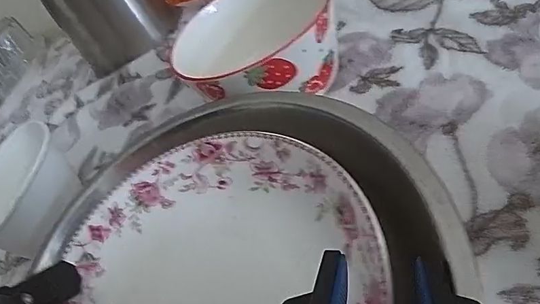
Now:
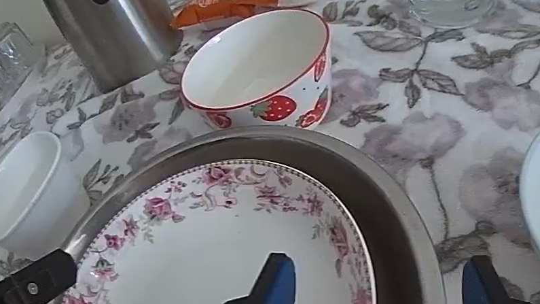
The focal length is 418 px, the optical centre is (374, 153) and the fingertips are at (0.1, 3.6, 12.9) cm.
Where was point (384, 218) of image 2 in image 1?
[402, 193]
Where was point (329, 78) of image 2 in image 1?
[335, 42]
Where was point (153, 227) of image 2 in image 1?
[140, 215]
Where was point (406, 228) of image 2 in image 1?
[429, 204]
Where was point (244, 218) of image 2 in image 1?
[239, 200]
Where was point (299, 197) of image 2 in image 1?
[299, 172]
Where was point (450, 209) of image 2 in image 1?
[478, 180]
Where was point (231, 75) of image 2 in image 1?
[226, 45]
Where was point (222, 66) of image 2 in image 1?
[216, 35]
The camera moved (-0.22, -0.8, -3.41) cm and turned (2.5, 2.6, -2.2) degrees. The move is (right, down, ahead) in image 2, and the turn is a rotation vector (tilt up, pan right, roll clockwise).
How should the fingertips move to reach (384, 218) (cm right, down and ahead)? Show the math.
Same point in image 1: (402, 193)
Lens distortion: small
Without the rotation = (402, 193) rotated by (-2.5, -2.6, 2.2) degrees = (381, 212)
Shift in y = 212 - 218 = -6 px, too small to triangulate
Depth ~ 18.0 cm
Right of the camera = (x - centre x) * depth / focal length = (384 - 374) * 18.0 / 418 = 0.4 cm
Down from the camera = (y - centre y) * depth / focal length = (218 - 153) * 18.0 / 418 = 2.8 cm
Offset = (right, down, depth) - fingertips = (0.4, 2.8, 18.0) - (0.1, 3.6, 12.9) = (0.3, -0.8, 5.1) cm
Between the fingers? no
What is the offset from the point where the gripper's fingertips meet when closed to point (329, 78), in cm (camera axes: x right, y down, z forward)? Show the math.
Same point in image 1: (335, 42)
Lens distortion: too large to triangulate
Depth ~ 28.9 cm
Right of the camera = (x - centre x) * depth / focal length = (329 - 374) * 28.9 / 418 = -3.1 cm
Down from the camera = (y - centre y) * depth / focal length = (78 - 153) * 28.9 / 418 = -5.2 cm
Offset = (right, down, depth) - fingertips = (-3.1, -5.2, 28.9) - (0.1, 3.6, 12.9) = (-3.2, -8.8, 16.0) cm
Between the fingers? no
